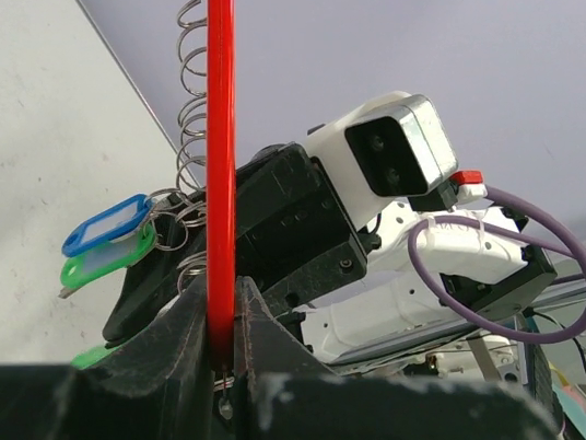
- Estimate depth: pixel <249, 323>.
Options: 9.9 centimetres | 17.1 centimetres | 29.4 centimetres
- 9.9 centimetres
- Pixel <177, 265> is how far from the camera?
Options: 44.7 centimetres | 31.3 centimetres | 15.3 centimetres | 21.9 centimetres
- 21.9 centimetres
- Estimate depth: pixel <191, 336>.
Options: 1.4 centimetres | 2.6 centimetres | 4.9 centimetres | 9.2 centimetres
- 9.2 centimetres
